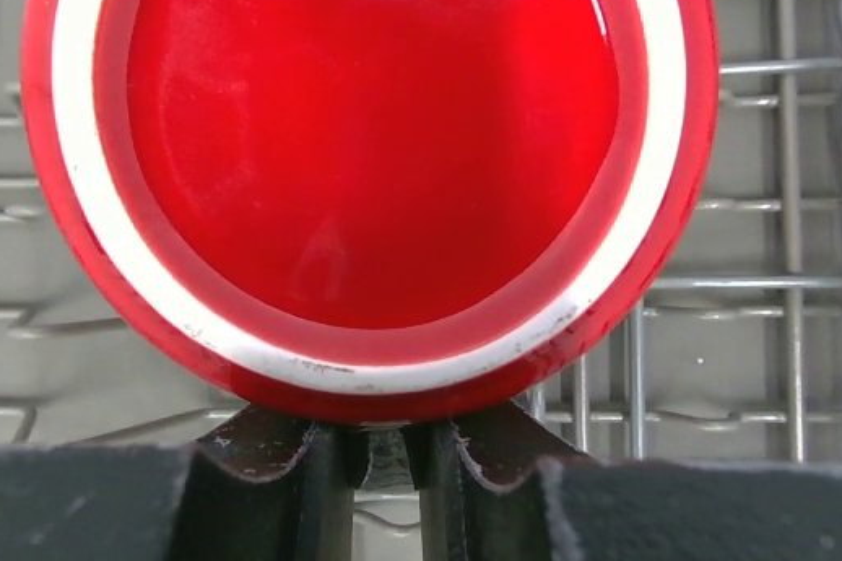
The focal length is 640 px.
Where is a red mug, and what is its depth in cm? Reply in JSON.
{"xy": [371, 104], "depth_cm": 8.2}
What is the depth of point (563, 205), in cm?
8.2
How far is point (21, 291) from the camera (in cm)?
18.9
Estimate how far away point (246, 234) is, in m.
0.08
